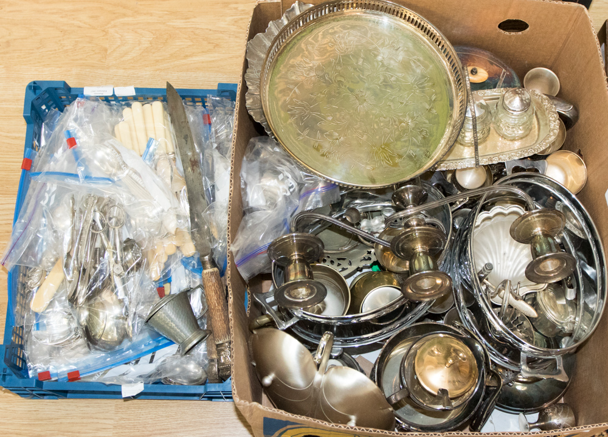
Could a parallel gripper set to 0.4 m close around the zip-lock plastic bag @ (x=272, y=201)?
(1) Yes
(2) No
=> (1)
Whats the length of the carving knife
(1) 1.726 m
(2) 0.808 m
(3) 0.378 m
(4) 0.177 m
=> (3)
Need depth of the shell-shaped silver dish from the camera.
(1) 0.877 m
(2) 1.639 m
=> (1)
